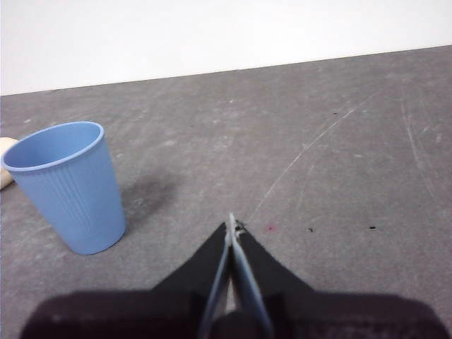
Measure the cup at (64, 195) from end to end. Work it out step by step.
True size ≈ 12.1 cm
Edge pixels: (47, 128), (79, 253)
Size in pixels = √((79 − 47)² + (253 − 128)²) = 129 px
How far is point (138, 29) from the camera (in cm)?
68.3
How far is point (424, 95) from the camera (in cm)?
47.2
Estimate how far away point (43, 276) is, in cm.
28.8
